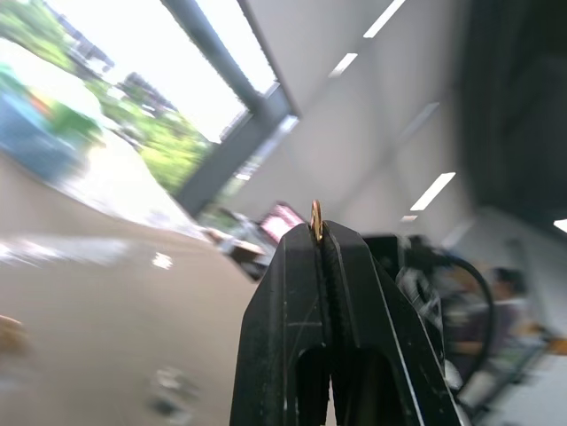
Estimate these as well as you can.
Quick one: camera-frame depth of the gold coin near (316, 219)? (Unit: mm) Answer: About 95 mm
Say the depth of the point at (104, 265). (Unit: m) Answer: About 0.360 m
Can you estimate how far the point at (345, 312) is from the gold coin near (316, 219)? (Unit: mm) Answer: About 37 mm
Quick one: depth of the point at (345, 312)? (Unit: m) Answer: About 0.062 m
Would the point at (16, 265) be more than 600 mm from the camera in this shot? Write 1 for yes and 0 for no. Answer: 0
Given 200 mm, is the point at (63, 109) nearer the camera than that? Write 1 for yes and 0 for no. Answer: 0
